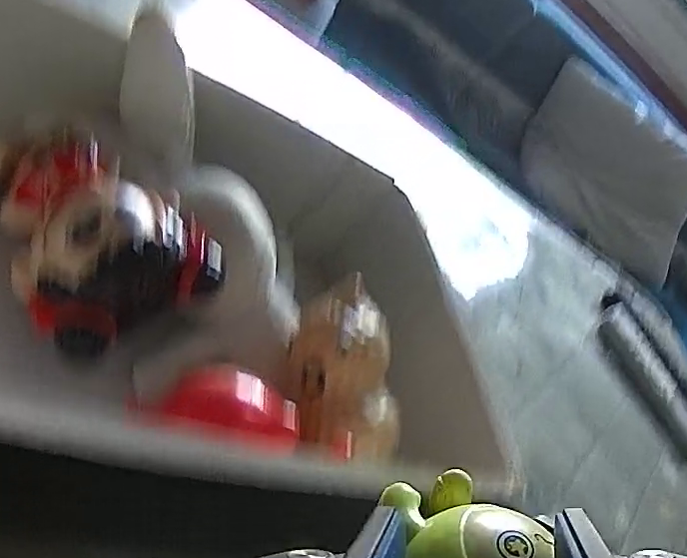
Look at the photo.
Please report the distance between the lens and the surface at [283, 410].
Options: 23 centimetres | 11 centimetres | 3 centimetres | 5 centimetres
23 centimetres
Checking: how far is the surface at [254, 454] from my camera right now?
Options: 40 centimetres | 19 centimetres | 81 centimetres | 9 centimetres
19 centimetres
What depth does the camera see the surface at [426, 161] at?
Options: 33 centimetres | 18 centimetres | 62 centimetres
62 centimetres
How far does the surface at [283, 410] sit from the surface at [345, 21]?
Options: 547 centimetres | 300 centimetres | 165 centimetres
165 centimetres
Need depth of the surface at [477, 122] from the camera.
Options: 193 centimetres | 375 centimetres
193 centimetres
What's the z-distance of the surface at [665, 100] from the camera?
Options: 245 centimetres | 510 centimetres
245 centimetres
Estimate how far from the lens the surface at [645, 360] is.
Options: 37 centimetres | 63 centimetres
63 centimetres
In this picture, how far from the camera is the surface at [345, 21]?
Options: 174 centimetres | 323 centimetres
174 centimetres
